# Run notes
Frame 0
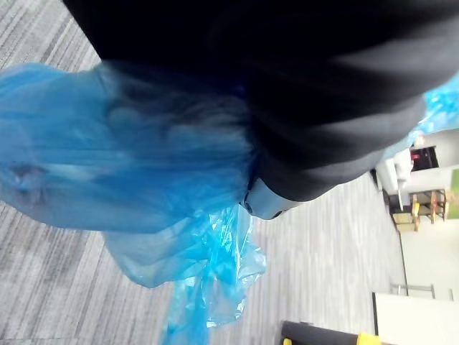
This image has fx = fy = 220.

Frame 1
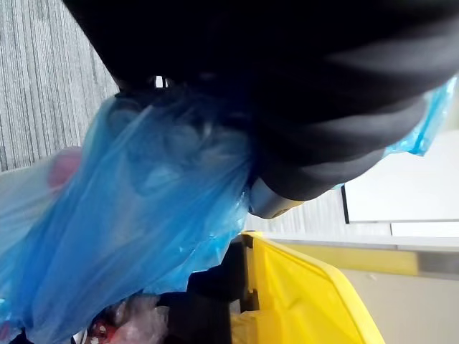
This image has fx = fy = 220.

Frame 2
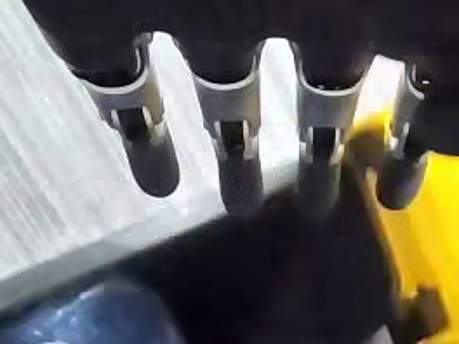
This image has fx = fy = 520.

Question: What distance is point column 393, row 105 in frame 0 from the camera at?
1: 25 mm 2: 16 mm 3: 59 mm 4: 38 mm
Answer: 3

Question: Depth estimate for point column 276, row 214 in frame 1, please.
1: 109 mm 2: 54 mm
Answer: 1

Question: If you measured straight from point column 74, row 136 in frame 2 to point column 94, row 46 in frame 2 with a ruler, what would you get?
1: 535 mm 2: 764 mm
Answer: 1

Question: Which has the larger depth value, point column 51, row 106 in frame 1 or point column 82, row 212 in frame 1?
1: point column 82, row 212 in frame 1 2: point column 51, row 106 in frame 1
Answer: 2

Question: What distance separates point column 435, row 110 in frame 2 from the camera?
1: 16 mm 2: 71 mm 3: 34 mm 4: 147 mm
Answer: 2

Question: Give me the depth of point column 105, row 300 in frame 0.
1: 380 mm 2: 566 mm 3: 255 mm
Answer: 2

